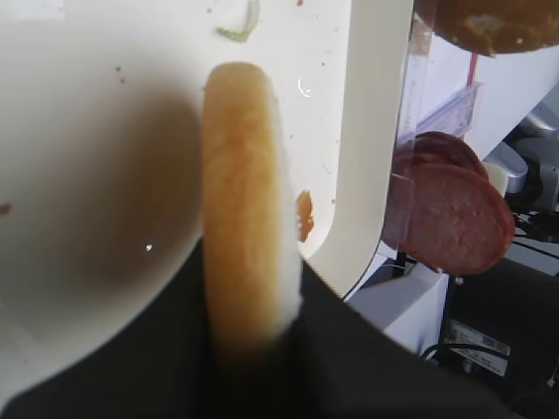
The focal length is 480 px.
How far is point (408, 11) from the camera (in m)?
0.199
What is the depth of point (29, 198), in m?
0.121
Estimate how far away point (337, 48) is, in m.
0.208
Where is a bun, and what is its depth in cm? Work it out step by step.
Location: (252, 256)
Edge pixels: (204, 209), (294, 207)
Apparent size = √((294 - 204)² + (209 - 207)²) = 90 px
True size ≈ 1.5 cm
Distance from the camera = focal length × true size / apparent size = 480 × 1.5 / 90 = 8.0 cm
